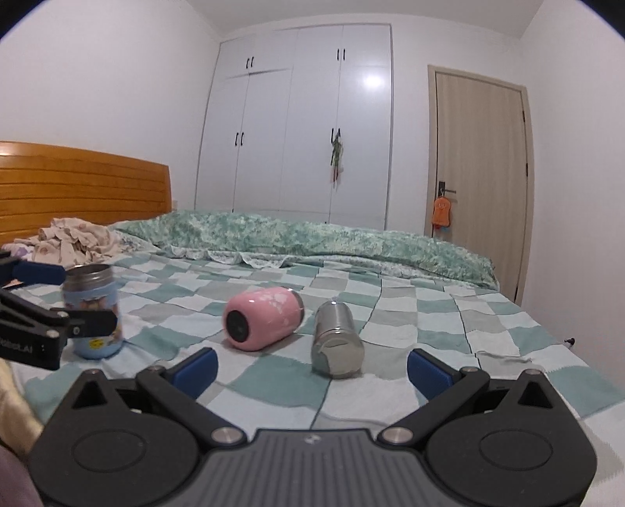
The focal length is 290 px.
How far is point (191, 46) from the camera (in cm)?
183.6
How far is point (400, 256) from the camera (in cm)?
100.6
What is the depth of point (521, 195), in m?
1.835
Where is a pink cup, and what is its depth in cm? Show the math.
Pixel: (261, 317)
Opposite edges: (255, 290), (272, 343)
Apparent size = √((272 - 255)² + (343 - 290)²) = 56 px
True size ≈ 7.8 cm
Depth = focal length · true size / apparent size = 290 · 7.8 / 56 = 40.4 cm
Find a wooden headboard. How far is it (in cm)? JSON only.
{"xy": [109, 194], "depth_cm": 145.8}
